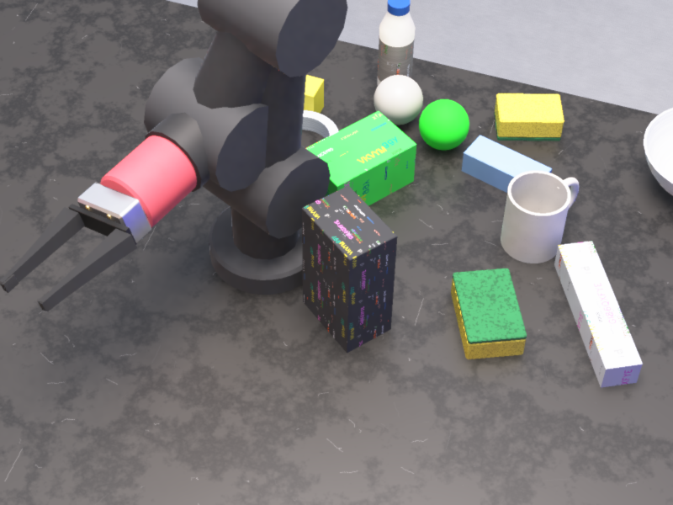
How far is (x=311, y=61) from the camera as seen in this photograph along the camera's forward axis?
1.367m

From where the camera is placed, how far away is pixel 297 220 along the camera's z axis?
152.3 centimetres

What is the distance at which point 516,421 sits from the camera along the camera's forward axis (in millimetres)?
1467

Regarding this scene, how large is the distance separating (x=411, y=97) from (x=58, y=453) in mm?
664

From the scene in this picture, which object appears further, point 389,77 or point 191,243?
point 389,77

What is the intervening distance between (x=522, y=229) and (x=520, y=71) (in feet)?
5.854

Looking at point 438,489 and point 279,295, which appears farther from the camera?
point 279,295

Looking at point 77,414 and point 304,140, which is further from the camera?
point 304,140

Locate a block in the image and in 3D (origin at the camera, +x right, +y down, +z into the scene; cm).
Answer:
(496, 163), at (20.7, -11.5, 168.9)

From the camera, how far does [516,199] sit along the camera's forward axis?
5.359 feet

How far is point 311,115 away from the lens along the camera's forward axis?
176.2 centimetres

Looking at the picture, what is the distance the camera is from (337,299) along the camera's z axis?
4.853 ft

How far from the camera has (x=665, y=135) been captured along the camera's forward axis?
5.682ft

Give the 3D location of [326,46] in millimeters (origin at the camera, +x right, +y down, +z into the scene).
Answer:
(-10, -216, 1374)

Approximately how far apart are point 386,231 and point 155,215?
0.253 metres

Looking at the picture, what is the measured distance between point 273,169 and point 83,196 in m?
0.218

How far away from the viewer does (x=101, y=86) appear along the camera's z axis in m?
1.832

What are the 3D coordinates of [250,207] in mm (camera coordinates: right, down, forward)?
(-97, -51, 1480)

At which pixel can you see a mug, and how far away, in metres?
[535,229], 1.577 metres
